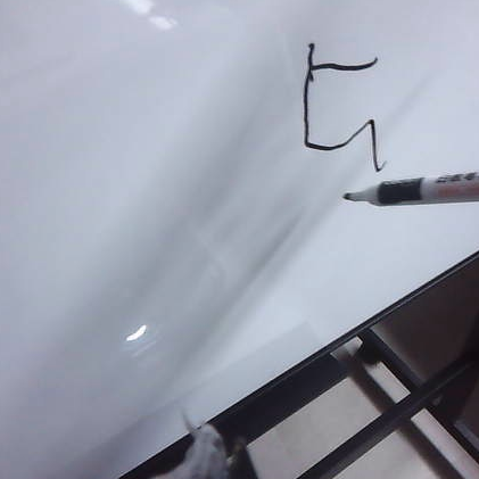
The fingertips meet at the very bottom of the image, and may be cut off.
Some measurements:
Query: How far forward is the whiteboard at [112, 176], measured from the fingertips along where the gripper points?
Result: Approx. 17 centimetres.
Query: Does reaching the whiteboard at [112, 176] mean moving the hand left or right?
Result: My answer: left.
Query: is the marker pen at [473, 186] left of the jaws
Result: no
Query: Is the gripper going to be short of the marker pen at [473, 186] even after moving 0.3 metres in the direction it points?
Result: no
